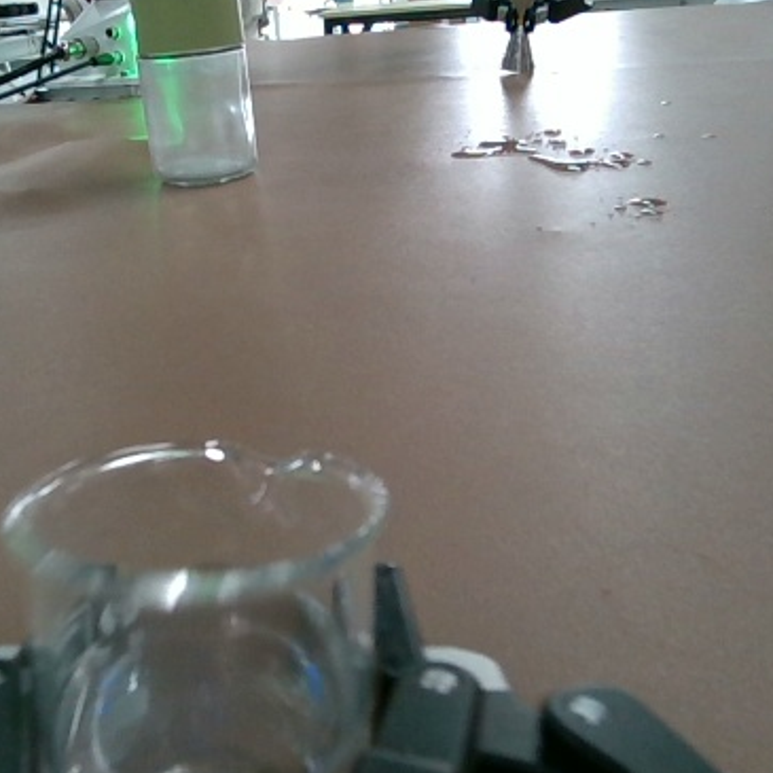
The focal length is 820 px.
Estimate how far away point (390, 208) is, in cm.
44.9
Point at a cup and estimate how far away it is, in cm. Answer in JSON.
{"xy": [202, 651], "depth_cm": 11.6}
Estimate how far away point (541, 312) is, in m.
0.304
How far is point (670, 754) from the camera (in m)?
0.098
